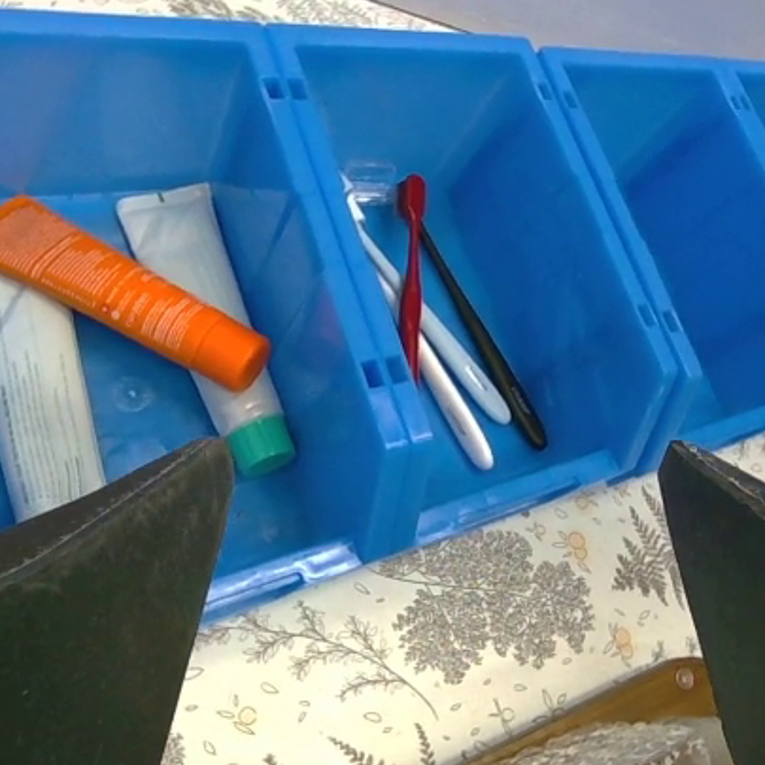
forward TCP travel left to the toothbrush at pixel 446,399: 17.1 cm
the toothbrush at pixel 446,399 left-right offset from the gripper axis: Left by 0.4 cm
